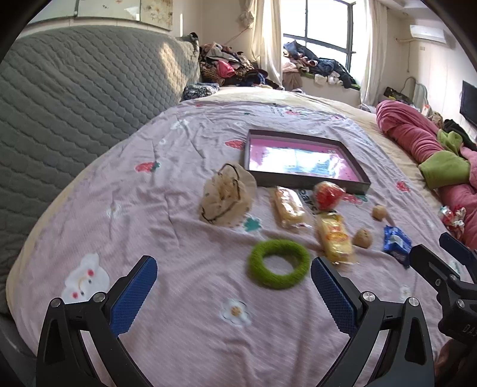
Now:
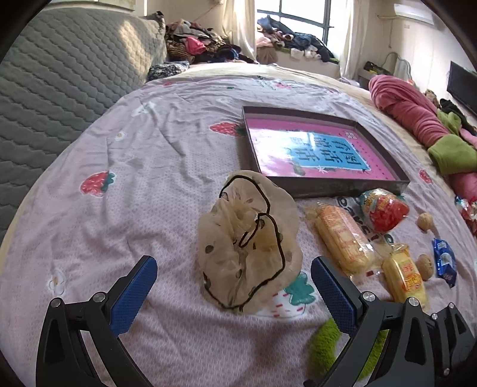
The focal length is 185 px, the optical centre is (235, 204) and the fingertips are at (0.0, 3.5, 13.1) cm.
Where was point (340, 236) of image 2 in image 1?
[283, 201]
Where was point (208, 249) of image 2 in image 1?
[206, 194]
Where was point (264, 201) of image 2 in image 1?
[236, 176]
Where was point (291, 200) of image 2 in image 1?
[252, 178]
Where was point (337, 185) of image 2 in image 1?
[300, 181]
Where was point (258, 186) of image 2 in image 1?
[235, 169]
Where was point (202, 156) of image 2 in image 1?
[216, 159]
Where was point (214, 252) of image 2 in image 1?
[209, 197]
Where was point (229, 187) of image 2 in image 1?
[222, 170]
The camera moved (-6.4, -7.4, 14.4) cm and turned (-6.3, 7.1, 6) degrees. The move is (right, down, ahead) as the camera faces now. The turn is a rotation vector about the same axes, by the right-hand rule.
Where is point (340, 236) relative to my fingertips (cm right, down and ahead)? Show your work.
Same point in image 1: (283, 201)
Lens distortion: too large to triangulate
Depth by eye ≈ 15.7 cm
Right of the camera ≈ 10.2 cm
Down from the camera ≈ 3.2 cm
Offset = (right, down, depth) - fingertips = (10.2, 3.2, 15.7) - (0.0, 3.5, 13.1) = (10.2, -0.3, 2.6) cm
If I closed now, would that point be between the fingertips? no
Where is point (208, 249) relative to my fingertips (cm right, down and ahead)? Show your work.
Same point in image 1: (206, 194)
Lens distortion: small
With the camera's turn undone = (206, 194) rotated by (6.3, -7.1, -6) degrees = (179, 177)
Disparity in y = 177 - 249 = -72 px
Pixels from centre = 177 - 204 = -27 px
Depth = (focal length × move down - pixels from centre × move ahead) / disparity = (185 × (-7.4) - (-27) × 14.4) / (-72) = (-1369 - (-388.8)) / (-72) = -980.2 / (-72) = 13.6 cm
Right of the camera = (x - centre x) × depth / focal length = (208 - 235) × 13.6 / 185 = -2.0 cm
Down from the camera = (y - centre y) × depth / focal length = (249 - 204) × 13.6 / 185 = 3.3 cm
Offset = (right, down, depth) - fingertips = (-2.0, 3.3, 13.6) - (0.0, 3.5, 13.1) = (-2.0, -0.2, 0.5) cm
If I closed now, would that point be between the fingertips? maybe
